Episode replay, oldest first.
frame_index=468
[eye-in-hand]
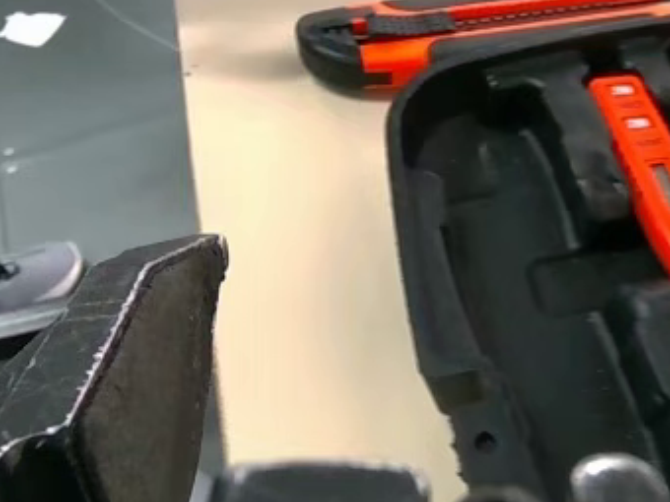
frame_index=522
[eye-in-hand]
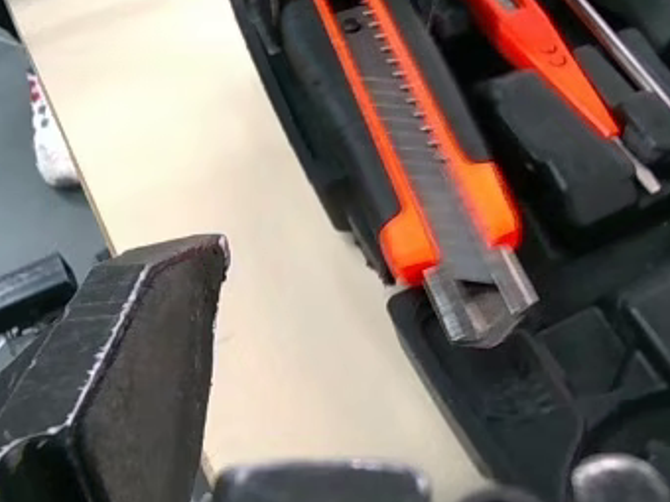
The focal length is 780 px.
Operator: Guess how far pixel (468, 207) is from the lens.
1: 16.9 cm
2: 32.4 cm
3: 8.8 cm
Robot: 1: 16.9 cm
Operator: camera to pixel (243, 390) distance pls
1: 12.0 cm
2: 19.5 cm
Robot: 2: 19.5 cm
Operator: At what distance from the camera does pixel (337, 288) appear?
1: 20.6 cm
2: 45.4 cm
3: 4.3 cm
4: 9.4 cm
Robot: 1: 20.6 cm
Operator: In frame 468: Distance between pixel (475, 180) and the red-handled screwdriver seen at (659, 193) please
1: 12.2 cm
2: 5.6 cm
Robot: 2: 5.6 cm
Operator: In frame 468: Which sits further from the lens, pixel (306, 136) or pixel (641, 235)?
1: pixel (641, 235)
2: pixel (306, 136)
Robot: 2: pixel (306, 136)
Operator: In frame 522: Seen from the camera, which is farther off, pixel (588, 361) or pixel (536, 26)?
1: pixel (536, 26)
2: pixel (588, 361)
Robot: 1: pixel (536, 26)
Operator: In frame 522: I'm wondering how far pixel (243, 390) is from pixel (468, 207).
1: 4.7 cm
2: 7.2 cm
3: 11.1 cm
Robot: 2: 7.2 cm
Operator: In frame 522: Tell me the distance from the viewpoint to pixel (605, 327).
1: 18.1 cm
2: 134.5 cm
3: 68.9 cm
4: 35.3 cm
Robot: 1: 18.1 cm
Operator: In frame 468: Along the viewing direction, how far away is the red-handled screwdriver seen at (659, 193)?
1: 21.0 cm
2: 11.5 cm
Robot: 1: 21.0 cm
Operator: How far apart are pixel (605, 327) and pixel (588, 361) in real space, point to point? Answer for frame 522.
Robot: 1.0 cm
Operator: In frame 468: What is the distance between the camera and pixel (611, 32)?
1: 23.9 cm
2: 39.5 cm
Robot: 1: 23.9 cm
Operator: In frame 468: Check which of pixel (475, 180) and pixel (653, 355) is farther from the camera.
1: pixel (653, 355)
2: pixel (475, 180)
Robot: 2: pixel (475, 180)
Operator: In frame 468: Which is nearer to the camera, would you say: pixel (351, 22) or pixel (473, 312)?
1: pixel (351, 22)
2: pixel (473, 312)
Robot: 2: pixel (473, 312)
